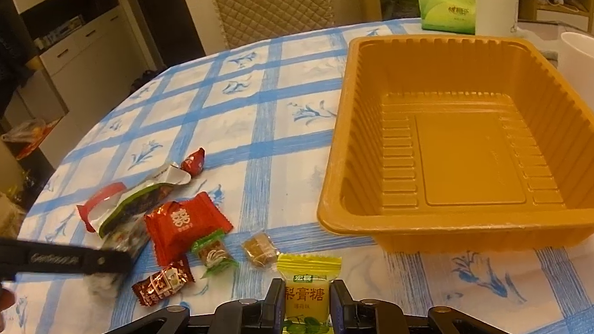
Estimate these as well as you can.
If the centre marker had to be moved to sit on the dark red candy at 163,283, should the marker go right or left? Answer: left
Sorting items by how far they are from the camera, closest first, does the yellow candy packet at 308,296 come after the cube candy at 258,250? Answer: no
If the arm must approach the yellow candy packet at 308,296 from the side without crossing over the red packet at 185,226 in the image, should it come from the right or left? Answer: right
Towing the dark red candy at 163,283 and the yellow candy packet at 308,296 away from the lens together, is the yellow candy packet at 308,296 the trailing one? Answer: yes
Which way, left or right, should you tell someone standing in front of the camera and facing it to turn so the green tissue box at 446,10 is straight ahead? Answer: left
